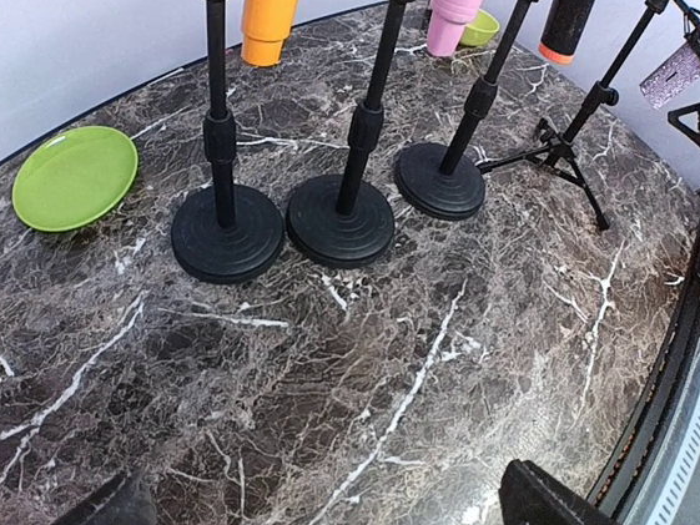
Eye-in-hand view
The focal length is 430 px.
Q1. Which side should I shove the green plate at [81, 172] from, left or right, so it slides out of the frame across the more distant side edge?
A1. left

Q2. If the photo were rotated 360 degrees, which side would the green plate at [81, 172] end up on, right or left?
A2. left

